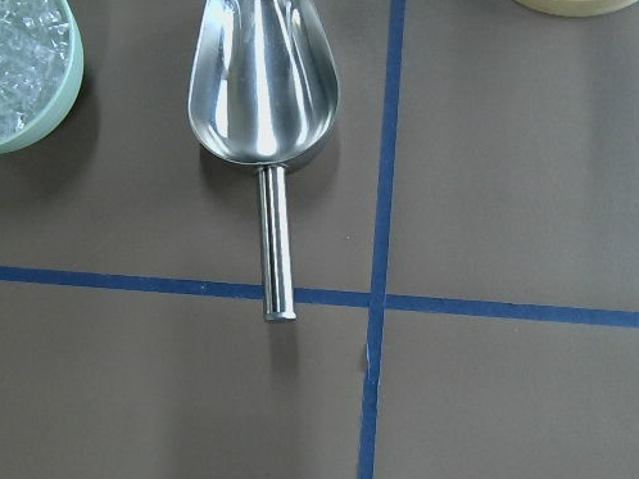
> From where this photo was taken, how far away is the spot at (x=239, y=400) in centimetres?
Roughly 39.0 cm.
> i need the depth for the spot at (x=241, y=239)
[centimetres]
It's about 40.5 cm away.
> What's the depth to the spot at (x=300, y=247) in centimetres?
It's roughly 40.3 cm from the lens.
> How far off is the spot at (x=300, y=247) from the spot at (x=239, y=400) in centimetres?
~11.0 cm
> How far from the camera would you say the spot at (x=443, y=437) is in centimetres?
Maybe 38.0 cm.
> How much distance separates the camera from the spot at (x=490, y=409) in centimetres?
I'd say 38.1 cm.
